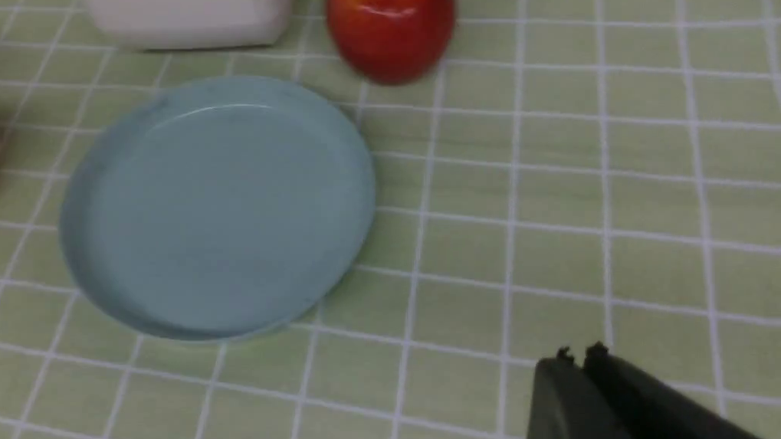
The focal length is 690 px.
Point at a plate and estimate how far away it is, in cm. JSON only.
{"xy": [218, 207], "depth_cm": 41.8}
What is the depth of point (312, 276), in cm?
38.0
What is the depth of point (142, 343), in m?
0.383
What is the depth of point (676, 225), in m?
0.362
